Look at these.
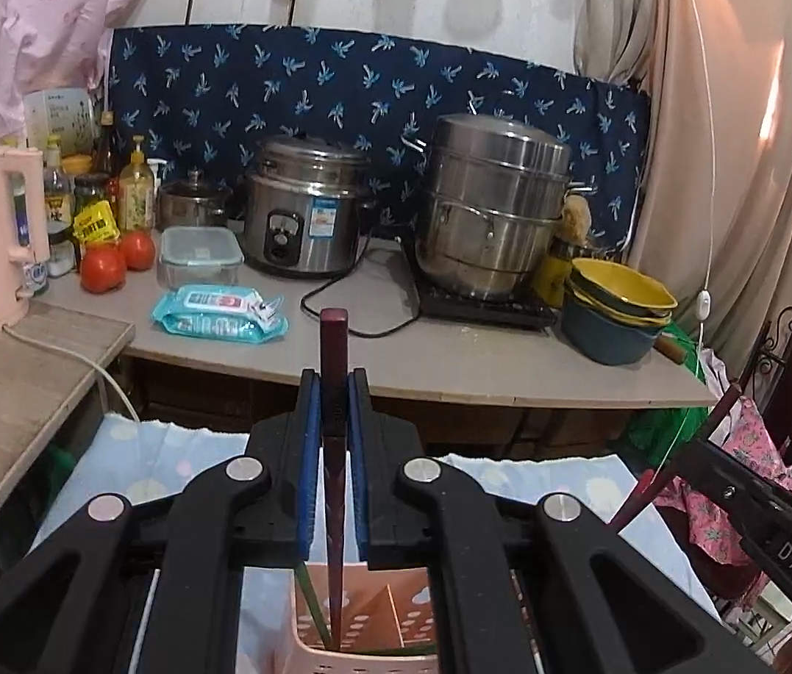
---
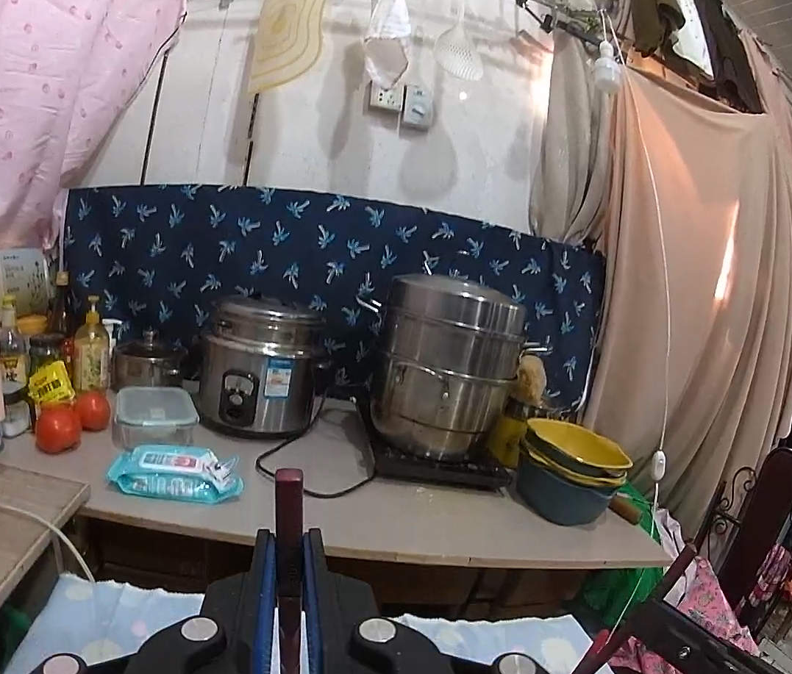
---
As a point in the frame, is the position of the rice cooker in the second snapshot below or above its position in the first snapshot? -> below
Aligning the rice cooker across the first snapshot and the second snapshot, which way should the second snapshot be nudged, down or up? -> up
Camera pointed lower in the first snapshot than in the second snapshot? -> yes
